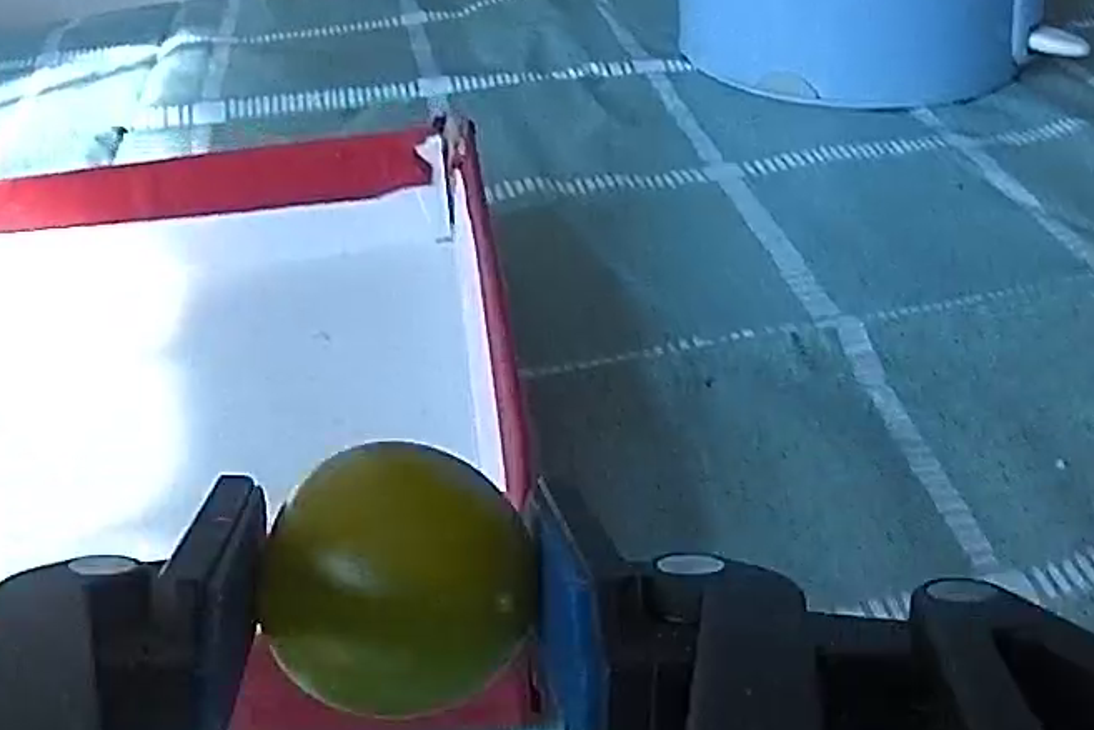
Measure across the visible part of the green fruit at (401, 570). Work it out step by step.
Real span: about 3.0 cm
Opposite edges: (384, 720), (417, 445)
Apparent span = sqrt((417 - 384)^2 + (720 - 445)^2) = 277 px
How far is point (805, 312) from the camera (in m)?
0.325
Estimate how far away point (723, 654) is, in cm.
8.1
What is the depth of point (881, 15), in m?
0.439
